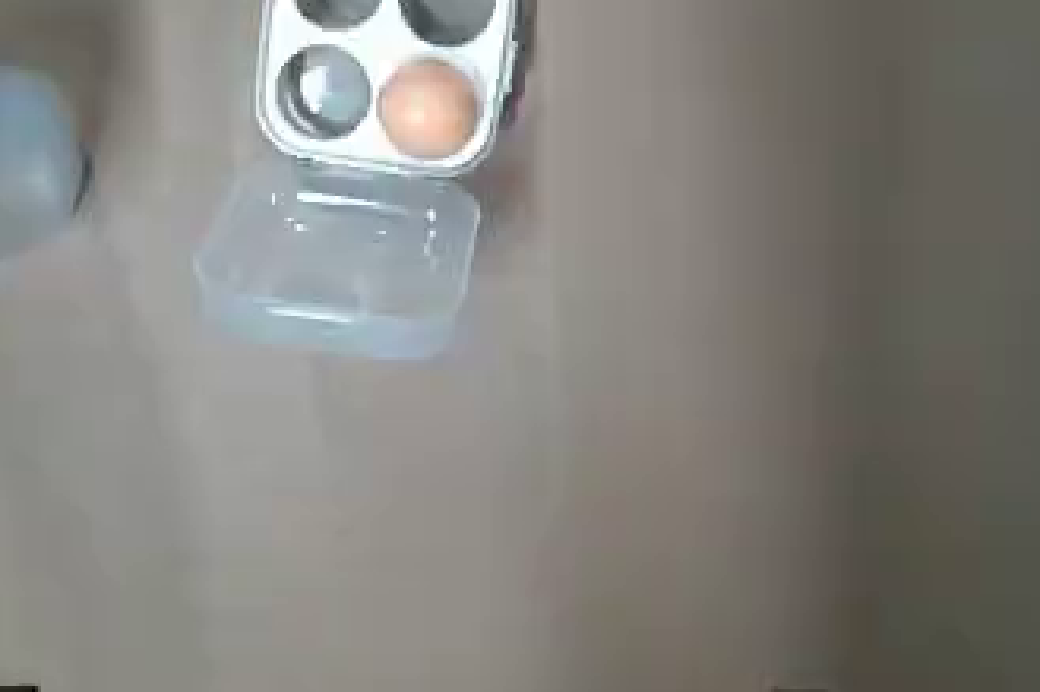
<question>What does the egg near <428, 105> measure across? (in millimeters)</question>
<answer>40</answer>
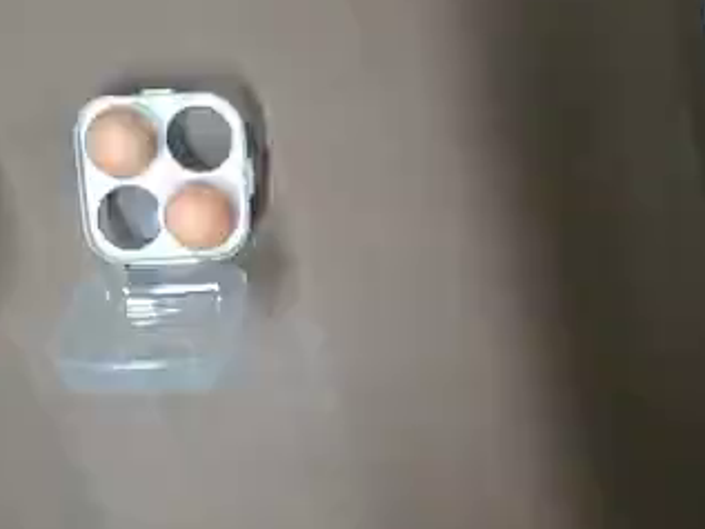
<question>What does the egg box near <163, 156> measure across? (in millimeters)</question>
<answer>108</answer>
